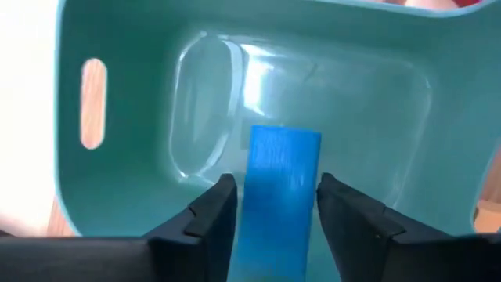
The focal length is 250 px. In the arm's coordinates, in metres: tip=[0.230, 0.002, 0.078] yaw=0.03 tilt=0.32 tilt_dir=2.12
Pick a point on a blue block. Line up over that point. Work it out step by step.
Blue block: pixel (280, 177)
Going straight down, the gripper lands at: (276, 187)
Gap right in the image ≈ 0.002 m
Gap up in the image ≈ 0.007 m
Image right, in the arm's axes = (cos(yaw), sin(yaw)) = (cos(0.03), sin(0.03)) = (1.000, 0.030)
Image up, in the arm's axes = (-sin(yaw), cos(yaw)) = (-0.030, 1.000)
Move = gap right · image right + gap up · image up = 0.002 · (1.000, 0.030) + 0.007 · (-0.030, 1.000) = (0.002, 0.007) m
Goal = tip + move = (0.230, 0.002) + (0.002, 0.007) = (0.232, 0.009) m
Length of the move = √(0.002² + 0.007²) = 0.007 m
Lined up before moving (within 0.02 m)? 0.007 < 0.02, so yes
